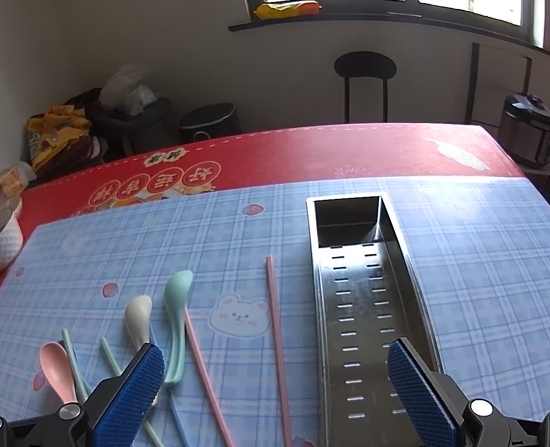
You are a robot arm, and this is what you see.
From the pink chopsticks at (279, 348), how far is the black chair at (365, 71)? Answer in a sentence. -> Measured point to point, the pink chopsticks at (279, 348) and the black chair at (365, 71) are 1148mm apart.
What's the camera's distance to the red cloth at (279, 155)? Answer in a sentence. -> From the lens, the red cloth at (279, 155) is about 537mm away.
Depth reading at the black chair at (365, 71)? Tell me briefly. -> The black chair at (365, 71) is at a depth of 1080mm.
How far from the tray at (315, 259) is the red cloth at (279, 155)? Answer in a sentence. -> In the real scene, the red cloth at (279, 155) and the tray at (315, 259) are separated by 292mm, point to point.
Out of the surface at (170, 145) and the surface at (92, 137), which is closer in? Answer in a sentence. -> The surface at (170, 145) and the surface at (92, 137) differ in depth, and the closer of them is the surface at (92, 137).
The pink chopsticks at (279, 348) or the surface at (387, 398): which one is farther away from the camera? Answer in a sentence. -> Comparing how far the pink chopsticks at (279, 348) and the surface at (387, 398) are from the camera, the farther is the pink chopsticks at (279, 348).
